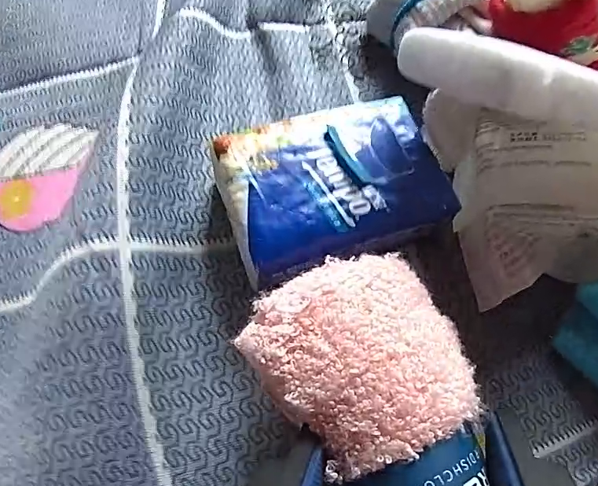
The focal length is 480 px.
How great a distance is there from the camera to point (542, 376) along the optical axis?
15.3 centimetres

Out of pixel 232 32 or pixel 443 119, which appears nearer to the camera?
pixel 443 119

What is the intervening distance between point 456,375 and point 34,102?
0.206m

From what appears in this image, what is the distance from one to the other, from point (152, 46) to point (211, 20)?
31mm

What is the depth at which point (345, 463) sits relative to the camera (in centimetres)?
9.9

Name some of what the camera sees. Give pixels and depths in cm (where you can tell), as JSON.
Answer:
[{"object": "white foam tube", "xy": [540, 85]}, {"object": "blue tissue packet", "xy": [335, 183], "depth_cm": 15.2}, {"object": "rolled pink fuzzy dishcloth", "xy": [359, 348], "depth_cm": 11.1}, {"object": "grey grid-patterned bedspread", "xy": [108, 57], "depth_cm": 20.5}]

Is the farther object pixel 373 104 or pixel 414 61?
pixel 373 104

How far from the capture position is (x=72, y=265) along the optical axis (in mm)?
152

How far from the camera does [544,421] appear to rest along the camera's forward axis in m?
0.145

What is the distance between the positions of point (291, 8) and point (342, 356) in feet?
0.591

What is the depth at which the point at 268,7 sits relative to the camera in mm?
219

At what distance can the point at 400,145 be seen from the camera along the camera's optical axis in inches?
6.41

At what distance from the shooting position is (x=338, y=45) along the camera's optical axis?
0.216 meters

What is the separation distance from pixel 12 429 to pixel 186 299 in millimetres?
77

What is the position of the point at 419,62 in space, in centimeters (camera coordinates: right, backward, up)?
(3.6, -14.6, 5.9)

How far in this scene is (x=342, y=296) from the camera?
0.120 metres

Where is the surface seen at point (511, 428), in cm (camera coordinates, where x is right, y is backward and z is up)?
(4.6, -9.3, -4.1)

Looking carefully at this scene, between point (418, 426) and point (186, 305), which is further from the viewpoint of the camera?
point (186, 305)
